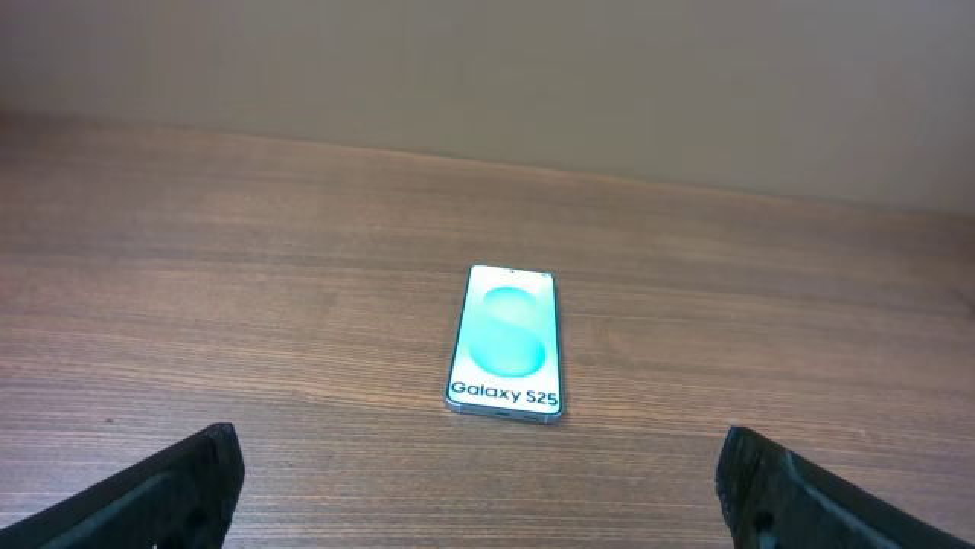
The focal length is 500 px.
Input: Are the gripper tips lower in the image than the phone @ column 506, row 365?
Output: Yes.
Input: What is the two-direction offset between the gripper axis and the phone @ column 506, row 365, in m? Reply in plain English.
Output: The in-plane displacement from the gripper axis to the phone @ column 506, row 365 amounts to 0.012 metres to the right and 0.116 metres down.
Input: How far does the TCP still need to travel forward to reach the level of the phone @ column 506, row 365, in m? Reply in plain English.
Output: The forward offset of the phone @ column 506, row 365 from the gripper's fingertips along the gripper's axis is 0.187 metres.
